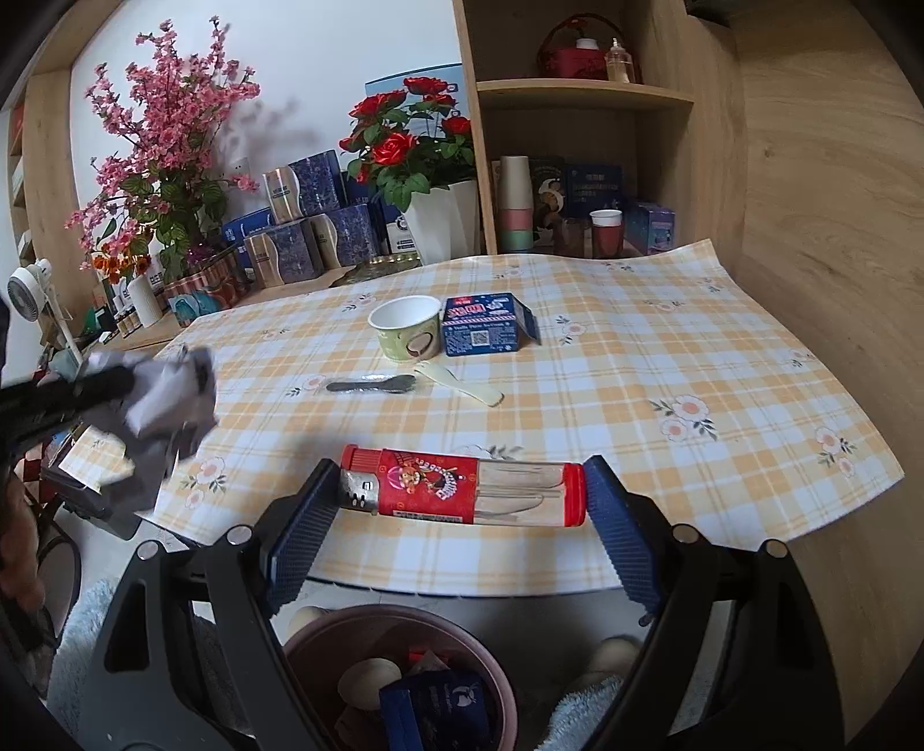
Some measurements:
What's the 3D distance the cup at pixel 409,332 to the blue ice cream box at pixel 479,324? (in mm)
About 77 millimetres, straight-line.
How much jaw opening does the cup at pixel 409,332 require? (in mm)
Approximately 72 millimetres.
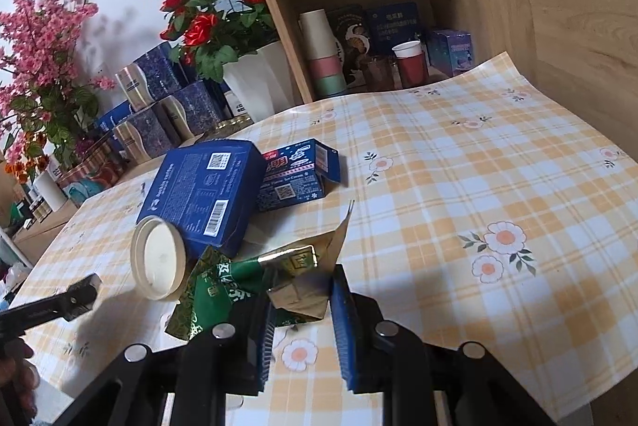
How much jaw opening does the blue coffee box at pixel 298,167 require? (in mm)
Approximately 96 millimetres.
